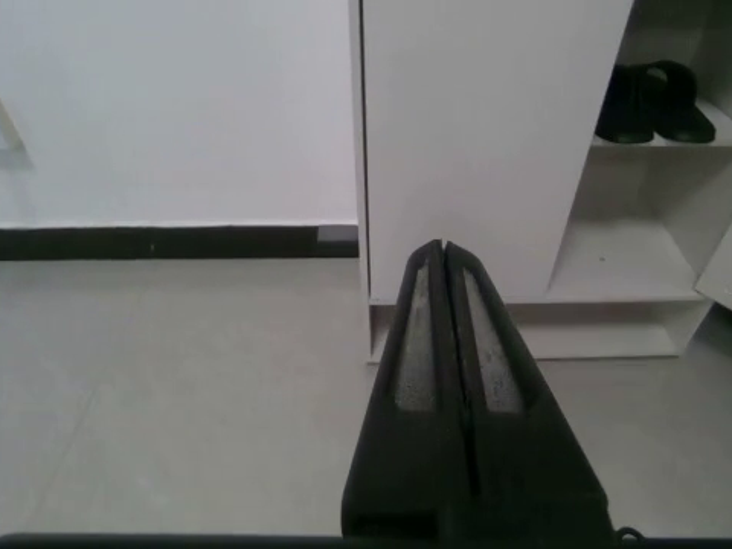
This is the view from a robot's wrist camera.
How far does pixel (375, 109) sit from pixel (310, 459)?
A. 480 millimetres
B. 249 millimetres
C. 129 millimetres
A.
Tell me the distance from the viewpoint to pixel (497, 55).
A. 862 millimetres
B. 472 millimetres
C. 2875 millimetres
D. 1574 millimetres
B.
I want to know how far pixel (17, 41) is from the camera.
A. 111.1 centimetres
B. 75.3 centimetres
B.
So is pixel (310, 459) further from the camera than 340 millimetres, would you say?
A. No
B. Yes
B.
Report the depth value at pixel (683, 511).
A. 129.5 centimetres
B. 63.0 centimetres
B.
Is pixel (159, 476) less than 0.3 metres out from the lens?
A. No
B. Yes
A.
